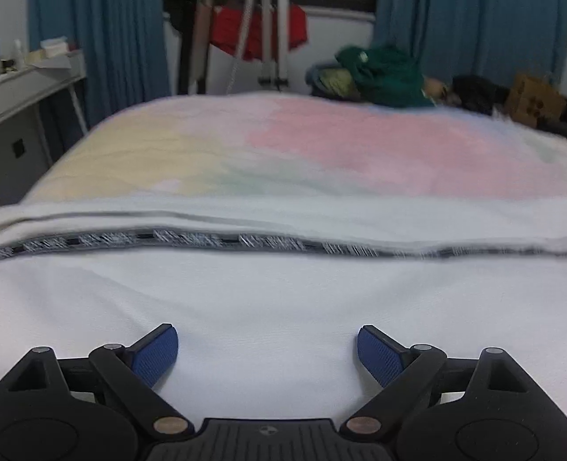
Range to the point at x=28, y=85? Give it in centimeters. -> I'd estimate 95 cm.
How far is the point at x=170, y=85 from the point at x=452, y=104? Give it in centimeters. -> roughly 146 cm
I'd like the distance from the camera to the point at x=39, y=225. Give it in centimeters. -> Approximately 19 cm.
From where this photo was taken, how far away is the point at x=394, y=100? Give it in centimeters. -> The camera is 119 cm from the point at x=394, y=100.
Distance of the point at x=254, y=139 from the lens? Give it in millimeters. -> Maybe 426 mm.
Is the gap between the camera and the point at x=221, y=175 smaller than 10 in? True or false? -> False
